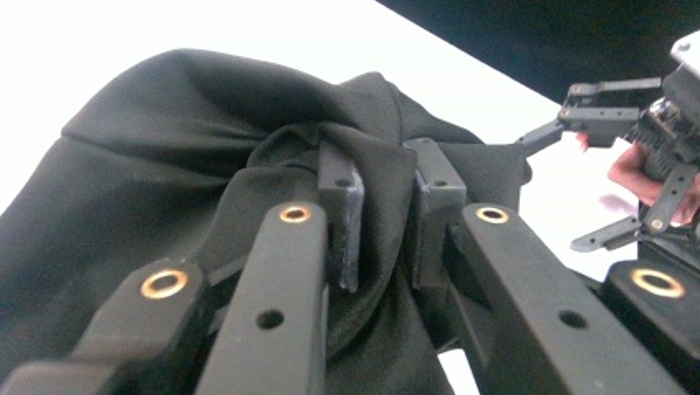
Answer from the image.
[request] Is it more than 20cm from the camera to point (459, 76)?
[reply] Yes
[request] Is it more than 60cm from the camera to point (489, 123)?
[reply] No
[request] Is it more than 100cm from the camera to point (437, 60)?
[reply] No
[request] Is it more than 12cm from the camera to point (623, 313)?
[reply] No
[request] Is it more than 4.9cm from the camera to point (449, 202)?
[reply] Yes
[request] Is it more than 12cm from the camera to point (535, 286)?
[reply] No
